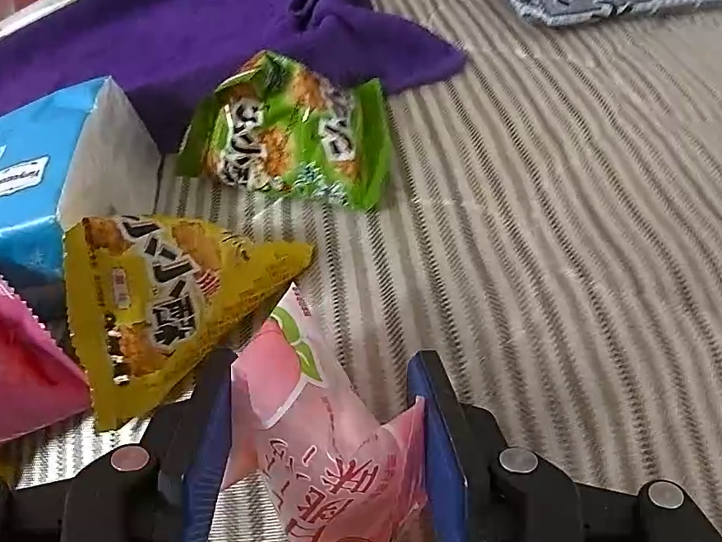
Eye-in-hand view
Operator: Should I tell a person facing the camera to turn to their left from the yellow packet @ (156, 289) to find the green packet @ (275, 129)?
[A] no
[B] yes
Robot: B
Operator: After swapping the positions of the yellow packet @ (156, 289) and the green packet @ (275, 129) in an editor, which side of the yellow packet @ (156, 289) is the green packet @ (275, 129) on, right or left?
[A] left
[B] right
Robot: A
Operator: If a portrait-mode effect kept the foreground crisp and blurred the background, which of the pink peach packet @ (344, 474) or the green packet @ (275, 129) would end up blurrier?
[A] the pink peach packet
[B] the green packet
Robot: B
